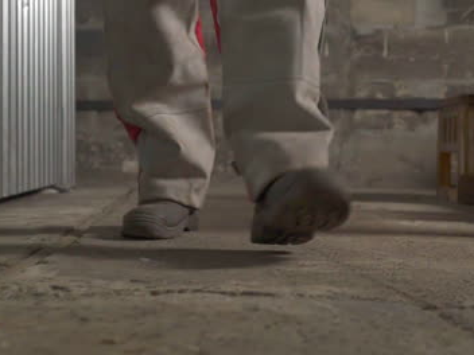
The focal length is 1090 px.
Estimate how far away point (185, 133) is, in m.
2.83
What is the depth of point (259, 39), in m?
2.38
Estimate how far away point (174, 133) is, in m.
2.81
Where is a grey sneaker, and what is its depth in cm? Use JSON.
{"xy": [299, 209], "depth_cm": 229.5}
